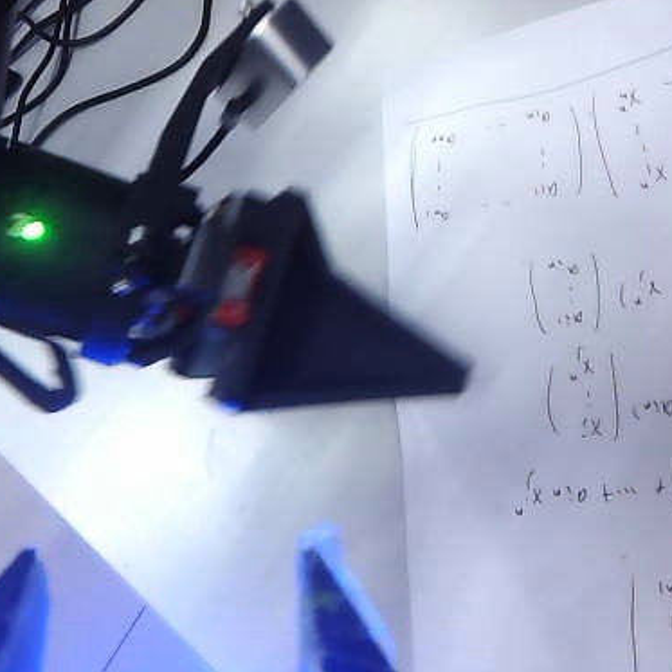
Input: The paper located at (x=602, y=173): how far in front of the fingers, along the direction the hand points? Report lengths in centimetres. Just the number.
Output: 22.4
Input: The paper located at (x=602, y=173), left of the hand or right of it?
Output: right
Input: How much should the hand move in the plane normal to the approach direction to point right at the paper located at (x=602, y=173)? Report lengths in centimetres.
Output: 14.1 right; 6.2 down
